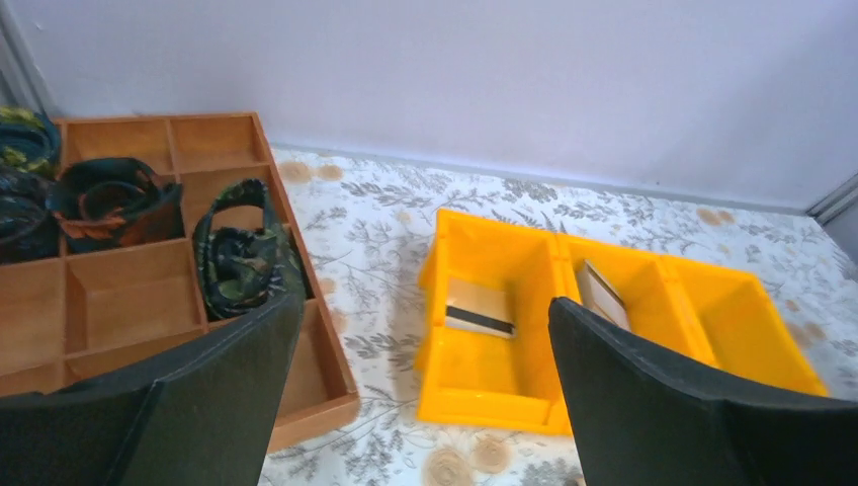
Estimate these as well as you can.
L/R offset to the sticking-out card near <478, 304> from the tips? No need to be exact. -> 49 millimeters right, more or less.
How big is the sideways gap from the hand to the yellow bin near <490, 374>, and which way? No need to be exact. -> Should be 55 millimeters right.
Would moving the gripper 75 millimeters in its pointing direction leave it still before the sticking-out card near <478, 304>? -> yes
Teleop check — nudging the hand 40 millimeters forward, would it still be short of the yellow bin near <490, 374>? -> yes
